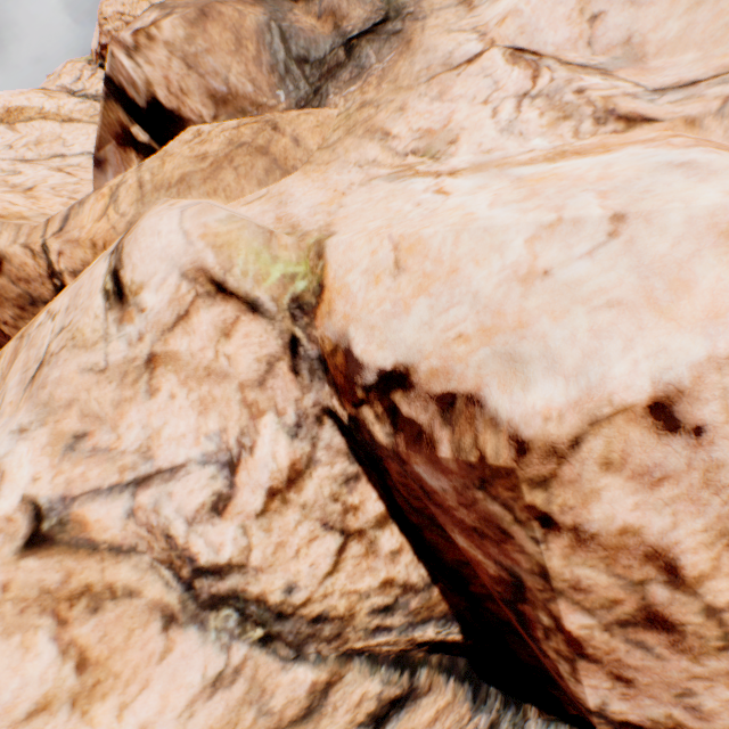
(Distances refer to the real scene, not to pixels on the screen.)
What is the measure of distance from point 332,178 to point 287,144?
1.95 m

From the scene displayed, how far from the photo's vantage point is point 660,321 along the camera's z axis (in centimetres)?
263

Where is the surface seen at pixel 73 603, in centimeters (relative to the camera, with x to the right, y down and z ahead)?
(-379, 311, 475)

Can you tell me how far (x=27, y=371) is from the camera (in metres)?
6.35

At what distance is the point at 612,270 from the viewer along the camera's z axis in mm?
2982

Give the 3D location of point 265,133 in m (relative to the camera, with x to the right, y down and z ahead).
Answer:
(-2.21, -5.18, 8.18)

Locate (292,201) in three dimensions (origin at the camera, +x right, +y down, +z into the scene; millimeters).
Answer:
(-1408, -3181, 7094)

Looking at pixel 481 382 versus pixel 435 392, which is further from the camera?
pixel 435 392

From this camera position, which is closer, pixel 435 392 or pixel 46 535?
pixel 435 392

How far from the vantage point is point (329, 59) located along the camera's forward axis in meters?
8.59

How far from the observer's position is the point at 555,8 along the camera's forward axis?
19.5 ft

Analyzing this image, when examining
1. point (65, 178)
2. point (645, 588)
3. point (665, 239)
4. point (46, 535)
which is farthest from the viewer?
point (65, 178)

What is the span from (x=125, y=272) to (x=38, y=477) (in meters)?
3.22

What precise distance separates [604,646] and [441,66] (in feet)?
29.6

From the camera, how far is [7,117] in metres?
15.8

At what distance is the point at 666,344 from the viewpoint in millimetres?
2641

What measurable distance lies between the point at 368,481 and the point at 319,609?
6.86 ft

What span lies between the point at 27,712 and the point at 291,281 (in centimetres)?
629

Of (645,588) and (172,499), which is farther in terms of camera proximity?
(172,499)

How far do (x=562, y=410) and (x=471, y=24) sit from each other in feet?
25.7

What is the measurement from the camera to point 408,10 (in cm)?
801

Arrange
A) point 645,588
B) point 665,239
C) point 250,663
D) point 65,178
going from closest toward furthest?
point 665,239, point 645,588, point 250,663, point 65,178

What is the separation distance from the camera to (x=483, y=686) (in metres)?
7.54
